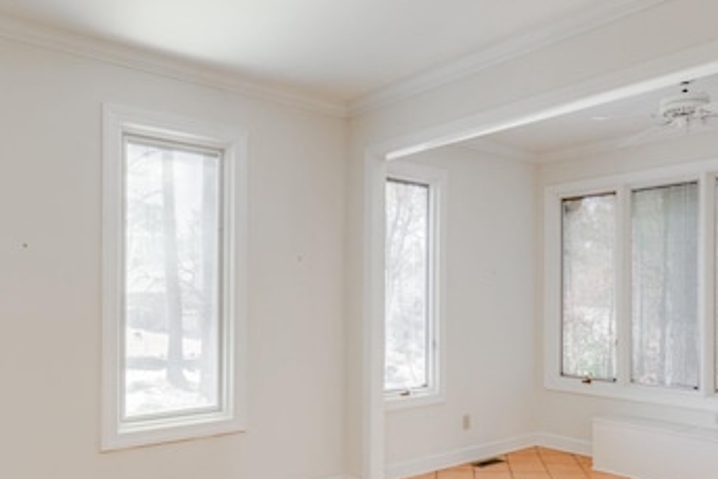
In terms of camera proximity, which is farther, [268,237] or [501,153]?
[501,153]

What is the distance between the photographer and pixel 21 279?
3.26 m

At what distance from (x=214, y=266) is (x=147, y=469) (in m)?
1.24

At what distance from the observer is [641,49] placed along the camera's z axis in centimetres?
279

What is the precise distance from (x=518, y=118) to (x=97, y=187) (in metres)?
2.24

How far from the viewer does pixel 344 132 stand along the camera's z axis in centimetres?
461

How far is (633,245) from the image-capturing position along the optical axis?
5.18 m

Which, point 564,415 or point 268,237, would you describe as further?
point 564,415

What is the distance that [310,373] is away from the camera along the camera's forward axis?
4260 mm

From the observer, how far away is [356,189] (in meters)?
4.47

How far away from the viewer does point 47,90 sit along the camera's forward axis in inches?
135

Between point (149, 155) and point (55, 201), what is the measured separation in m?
0.63

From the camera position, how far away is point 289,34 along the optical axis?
3.40 m

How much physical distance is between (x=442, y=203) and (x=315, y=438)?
2120mm

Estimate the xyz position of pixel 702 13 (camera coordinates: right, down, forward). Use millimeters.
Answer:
(1396, -906, 2587)

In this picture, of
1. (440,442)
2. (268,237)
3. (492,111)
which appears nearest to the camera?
(492,111)

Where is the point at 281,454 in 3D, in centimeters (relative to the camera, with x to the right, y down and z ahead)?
(-50, 141, 405)

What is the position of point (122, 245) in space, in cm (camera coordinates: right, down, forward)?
(-128, 5, 361)

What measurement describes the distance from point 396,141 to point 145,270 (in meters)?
1.71

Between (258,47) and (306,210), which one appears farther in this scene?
(306,210)

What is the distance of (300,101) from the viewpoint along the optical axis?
4.34m

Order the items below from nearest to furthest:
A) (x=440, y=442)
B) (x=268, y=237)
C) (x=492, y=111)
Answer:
(x=492, y=111), (x=268, y=237), (x=440, y=442)

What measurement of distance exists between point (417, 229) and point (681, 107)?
2.24 meters
